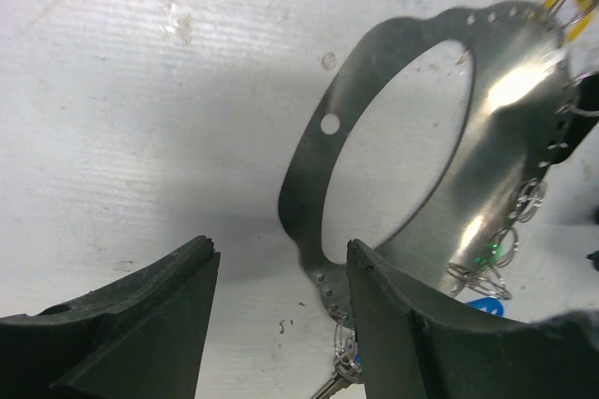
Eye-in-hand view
Would translating the gripper in the image's +x direction increase its horizontal distance from the yellow tag at (581, 25)?
Options: No | Yes
No
Would the gripper be moving away from the silver plate at (510, 33) if it shifted to the right?
Options: Yes | No
No
